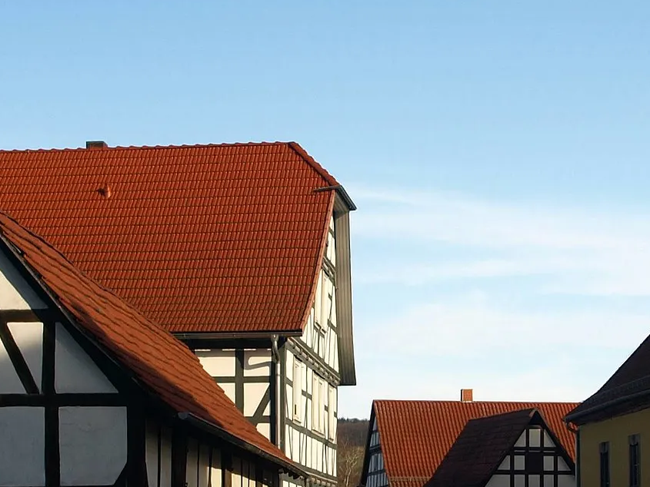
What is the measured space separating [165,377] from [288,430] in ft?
36.0

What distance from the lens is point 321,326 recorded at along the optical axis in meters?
37.4

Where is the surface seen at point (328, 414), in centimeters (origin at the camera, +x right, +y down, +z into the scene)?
(7, 405, 3944)

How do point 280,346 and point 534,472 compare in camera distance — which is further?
point 534,472

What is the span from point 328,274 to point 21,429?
19093 mm

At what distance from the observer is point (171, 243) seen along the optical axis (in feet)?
116

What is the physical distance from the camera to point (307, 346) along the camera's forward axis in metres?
35.2

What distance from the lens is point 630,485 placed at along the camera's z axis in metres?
49.7

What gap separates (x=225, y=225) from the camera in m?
35.8

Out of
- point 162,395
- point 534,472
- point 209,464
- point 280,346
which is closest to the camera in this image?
point 162,395

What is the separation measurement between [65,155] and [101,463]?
67.6 feet

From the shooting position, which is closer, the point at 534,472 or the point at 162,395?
the point at 162,395

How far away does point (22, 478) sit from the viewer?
1963 cm

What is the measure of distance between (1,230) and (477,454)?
154 ft

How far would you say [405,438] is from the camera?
249 feet

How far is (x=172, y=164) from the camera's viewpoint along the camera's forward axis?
1507 inches

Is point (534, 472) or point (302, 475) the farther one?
point (534, 472)

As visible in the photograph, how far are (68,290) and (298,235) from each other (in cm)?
1484

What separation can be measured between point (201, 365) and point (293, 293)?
10.6 feet

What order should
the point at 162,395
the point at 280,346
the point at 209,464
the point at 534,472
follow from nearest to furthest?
the point at 162,395, the point at 209,464, the point at 280,346, the point at 534,472

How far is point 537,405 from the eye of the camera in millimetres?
75203

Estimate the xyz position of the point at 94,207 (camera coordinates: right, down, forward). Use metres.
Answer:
(-5.11, -0.81, 37.05)

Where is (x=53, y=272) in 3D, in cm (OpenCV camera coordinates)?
(-339, 36, 2084)
